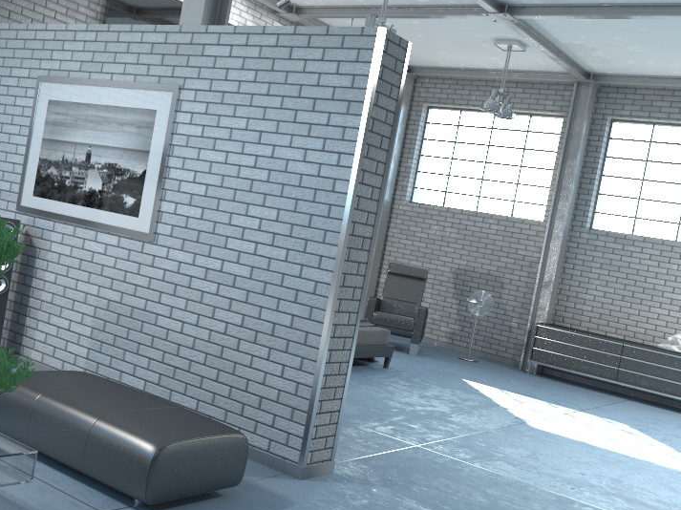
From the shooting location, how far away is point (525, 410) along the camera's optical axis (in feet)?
27.0

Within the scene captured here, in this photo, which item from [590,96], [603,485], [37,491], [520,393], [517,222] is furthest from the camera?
[517,222]

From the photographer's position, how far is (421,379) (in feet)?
29.3

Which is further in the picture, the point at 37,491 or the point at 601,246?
the point at 601,246

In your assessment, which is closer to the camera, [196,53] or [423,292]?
[196,53]

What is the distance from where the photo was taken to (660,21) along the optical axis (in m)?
8.52

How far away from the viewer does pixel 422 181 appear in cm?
1295

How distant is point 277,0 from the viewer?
33.6 ft

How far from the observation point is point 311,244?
4.72 meters

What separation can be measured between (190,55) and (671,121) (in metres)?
7.51

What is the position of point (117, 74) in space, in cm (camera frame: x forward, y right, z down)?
(575, -151, -123)

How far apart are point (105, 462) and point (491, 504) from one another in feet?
7.38

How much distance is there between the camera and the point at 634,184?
440 inches

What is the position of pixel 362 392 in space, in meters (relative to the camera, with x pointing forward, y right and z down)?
(7.60, 0.20, 1.23)

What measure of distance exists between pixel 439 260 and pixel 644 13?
518 cm

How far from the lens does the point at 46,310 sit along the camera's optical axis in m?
5.99

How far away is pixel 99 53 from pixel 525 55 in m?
6.51

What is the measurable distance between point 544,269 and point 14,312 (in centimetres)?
726

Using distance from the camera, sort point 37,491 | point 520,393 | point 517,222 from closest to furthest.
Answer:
1. point 37,491
2. point 520,393
3. point 517,222

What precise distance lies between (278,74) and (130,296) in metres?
1.76

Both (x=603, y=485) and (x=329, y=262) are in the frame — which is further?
(x=603, y=485)

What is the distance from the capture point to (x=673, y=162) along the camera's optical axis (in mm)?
10911

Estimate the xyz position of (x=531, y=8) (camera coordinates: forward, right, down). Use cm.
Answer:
(874, 195, -252)
